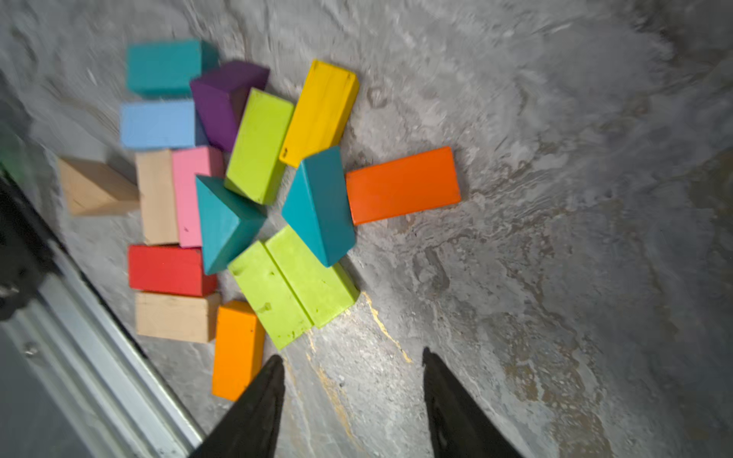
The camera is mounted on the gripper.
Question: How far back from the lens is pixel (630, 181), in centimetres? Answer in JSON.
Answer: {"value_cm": 13.6}

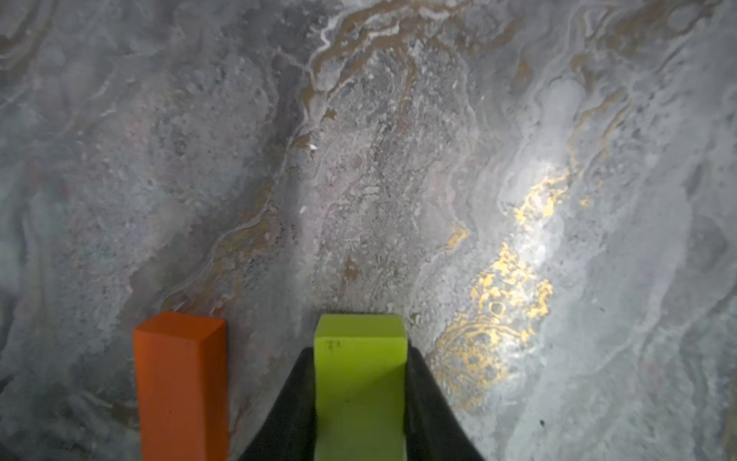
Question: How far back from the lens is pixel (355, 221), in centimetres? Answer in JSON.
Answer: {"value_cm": 9.2}

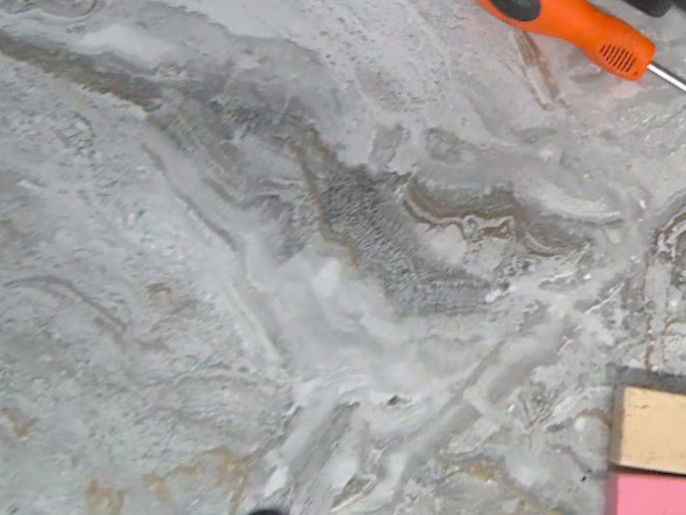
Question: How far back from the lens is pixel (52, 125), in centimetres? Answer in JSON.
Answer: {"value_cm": 32.4}

